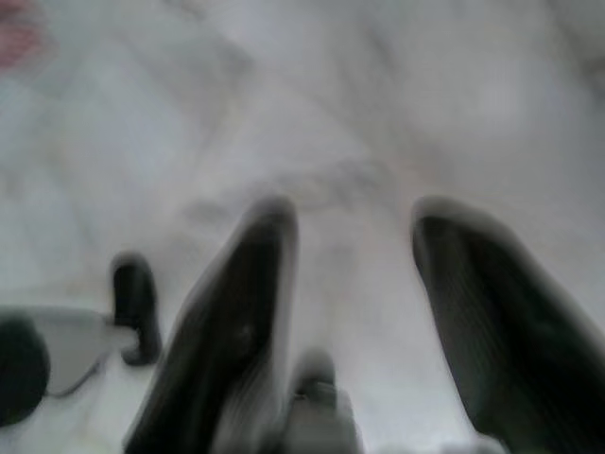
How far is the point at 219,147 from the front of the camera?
693 mm

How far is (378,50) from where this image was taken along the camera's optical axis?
0.709m

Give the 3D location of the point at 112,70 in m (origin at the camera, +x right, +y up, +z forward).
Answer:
(-0.407, 0.328, 0.823)

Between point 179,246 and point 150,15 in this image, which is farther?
point 150,15

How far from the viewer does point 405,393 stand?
609 mm

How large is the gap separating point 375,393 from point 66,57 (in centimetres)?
93.8

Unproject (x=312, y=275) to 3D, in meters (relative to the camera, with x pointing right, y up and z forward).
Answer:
(0.018, -0.090, 0.645)

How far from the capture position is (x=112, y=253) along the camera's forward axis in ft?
2.237

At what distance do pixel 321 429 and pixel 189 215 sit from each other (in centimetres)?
61.8

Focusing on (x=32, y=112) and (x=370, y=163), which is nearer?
(x=370, y=163)

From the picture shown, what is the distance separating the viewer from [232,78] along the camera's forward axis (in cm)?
72.5

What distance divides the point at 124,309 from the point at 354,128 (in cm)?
49.7

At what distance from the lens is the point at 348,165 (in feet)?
2.195

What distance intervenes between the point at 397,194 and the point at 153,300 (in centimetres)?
45.4

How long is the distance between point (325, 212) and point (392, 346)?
0.809ft

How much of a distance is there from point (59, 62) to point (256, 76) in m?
0.480

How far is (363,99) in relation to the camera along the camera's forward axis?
68.9cm

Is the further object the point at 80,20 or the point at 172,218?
the point at 80,20

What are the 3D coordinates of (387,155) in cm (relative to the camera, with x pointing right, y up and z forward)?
(14.9, 11.7, 66.7)

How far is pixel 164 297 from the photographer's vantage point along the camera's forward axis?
0.660 m

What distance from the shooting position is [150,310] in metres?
0.641
